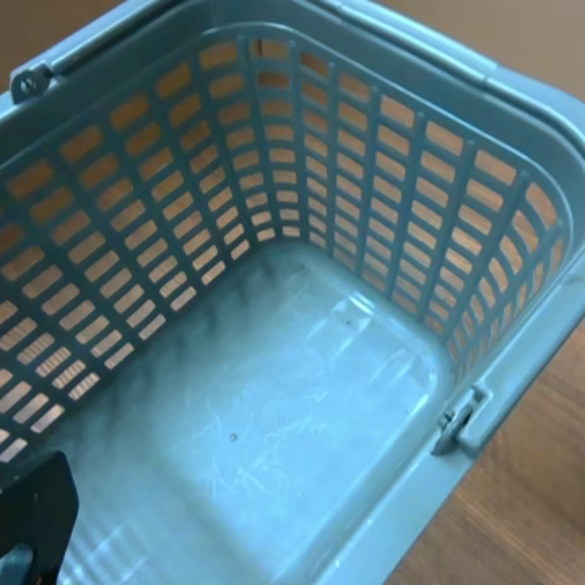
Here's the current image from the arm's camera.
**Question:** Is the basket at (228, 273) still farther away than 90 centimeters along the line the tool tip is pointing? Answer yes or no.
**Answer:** No.

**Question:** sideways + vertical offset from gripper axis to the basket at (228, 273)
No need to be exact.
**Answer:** Shift 11 centimeters left and 13 centimeters down.

